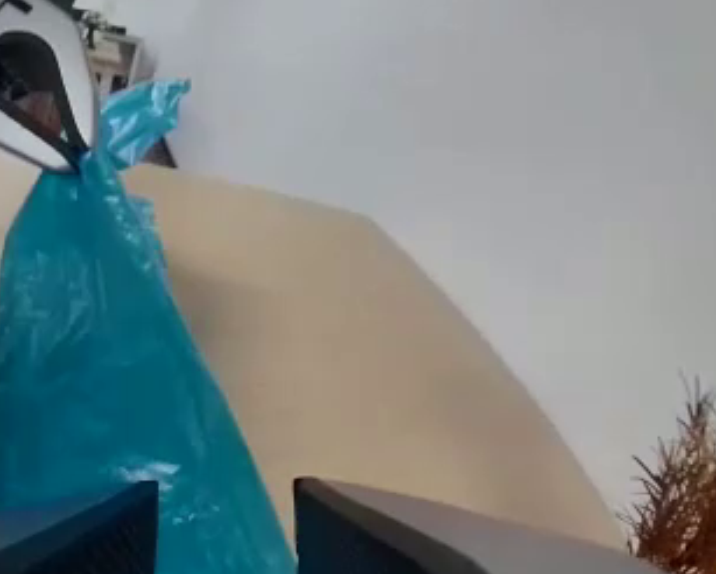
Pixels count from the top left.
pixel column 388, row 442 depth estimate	31.0 cm
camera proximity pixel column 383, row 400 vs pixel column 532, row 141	Pixel column 383, row 400
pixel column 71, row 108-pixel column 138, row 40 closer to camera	Pixel column 71, row 108
